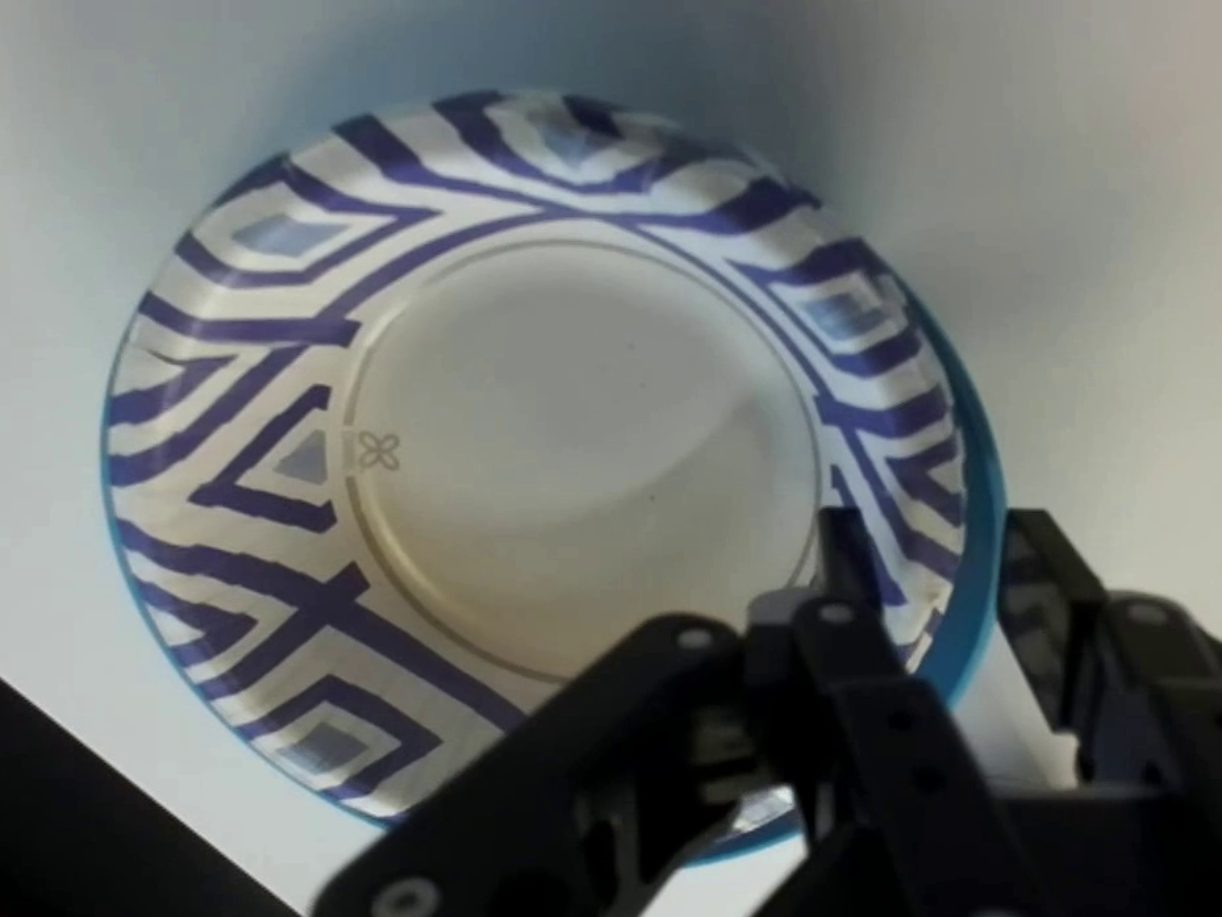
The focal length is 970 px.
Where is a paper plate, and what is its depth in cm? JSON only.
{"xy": [521, 359], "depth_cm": 20.0}
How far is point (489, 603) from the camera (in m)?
0.216
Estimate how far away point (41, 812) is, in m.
0.675
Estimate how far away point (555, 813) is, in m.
0.090
